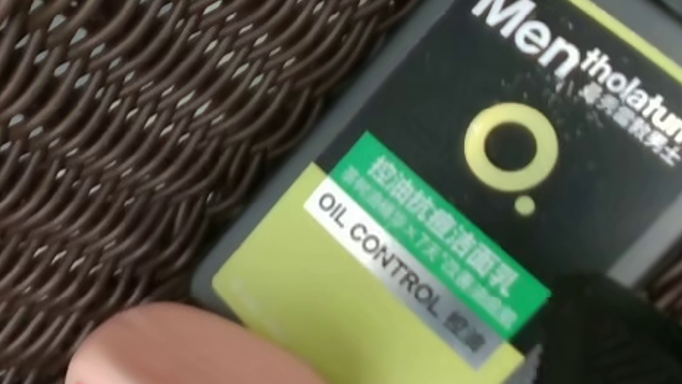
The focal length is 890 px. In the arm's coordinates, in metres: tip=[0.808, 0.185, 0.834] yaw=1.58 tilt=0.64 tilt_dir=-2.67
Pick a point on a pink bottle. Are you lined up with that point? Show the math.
Pink bottle: at (206, 380)
Going straight down, the gripper lands at: (325, 288)
Gap right in the image ≈ -0.016 m
Gap up in the image ≈ -0.014 m
Image right, in the arm's axes = (cos(yaw), sin(yaw)) = (cos(1.58), sin(1.58)) = (-0.009, 1.000)
Image up, in the arm's axes = (-sin(yaw), cos(yaw)) = (-1.000, -0.009)
Move = gap right × image right + gap up × image up = -0.016 × (-0.009, 1.000) + (-0.014) × (-1.000, -0.009) = (0.014, -0.016) m
New position = tip + move = (0.808, 0.185) + (0.014, -0.016) = (0.822, 0.169) m
Length of the move = √(0.014² + (-0.016)²) = 0.021 m
Lined up (within 0.02 m)? 0.021 ≥ 0.02, so no
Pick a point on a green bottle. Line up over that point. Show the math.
Green bottle: at (440, 219)
Going straight down, the gripper lands at: (325, 288)
Gap right in the image ≈ 0.021 m
Gap up in the image ≈ 0.013 m
Image right, in the arm's axes = (cos(yaw), sin(yaw)) = (cos(1.58), sin(1.58)) = (-0.009, 1.000)
Image up, in the arm's axes = (-sin(yaw), cos(yaw)) = (-1.000, -0.009)
Move = gap right × image right + gap up × image up = 0.021 × (-0.009, 1.000) + 0.013 × (-1.000, -0.009) = (-0.013, 0.021) m
New position = tip + move = (0.808, 0.185) + (-0.013, 0.021) = (0.795, 0.206) m
Length of the move = √((-0.013)² + 0.021²) = 0.025 m
Lined up before moving (within 0.02 m)? 0.025 ≥ 0.02, so no
